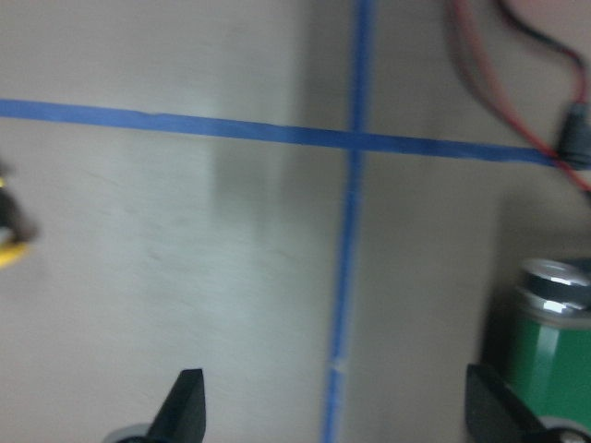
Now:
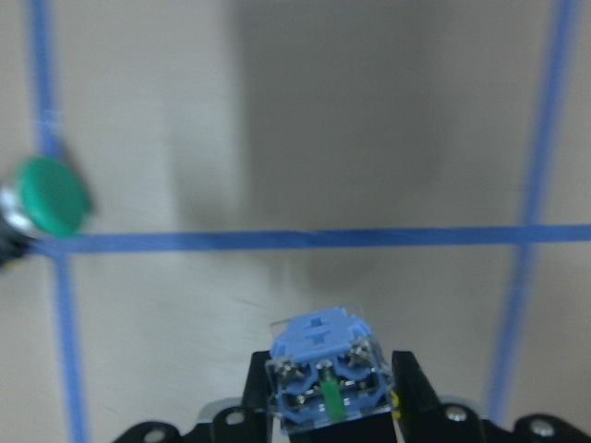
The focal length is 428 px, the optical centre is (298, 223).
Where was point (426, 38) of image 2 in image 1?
out of view
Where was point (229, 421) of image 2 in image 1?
on the gripper
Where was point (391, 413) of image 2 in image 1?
on the gripper
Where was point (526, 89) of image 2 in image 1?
out of view
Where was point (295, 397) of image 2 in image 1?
out of view
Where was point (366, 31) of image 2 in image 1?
out of view
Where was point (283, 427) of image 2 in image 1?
on the gripper
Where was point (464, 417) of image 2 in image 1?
on the gripper
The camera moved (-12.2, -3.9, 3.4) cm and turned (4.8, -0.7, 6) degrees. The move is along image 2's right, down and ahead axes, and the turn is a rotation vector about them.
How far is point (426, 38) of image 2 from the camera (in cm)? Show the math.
Same point in image 1: out of view, so can't triangulate
Estimated depth ≈ 19.5 cm
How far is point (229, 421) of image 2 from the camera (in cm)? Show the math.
Same point in image 1: it moves with the camera, so can't triangulate
Estimated depth ≈ 10.7 cm
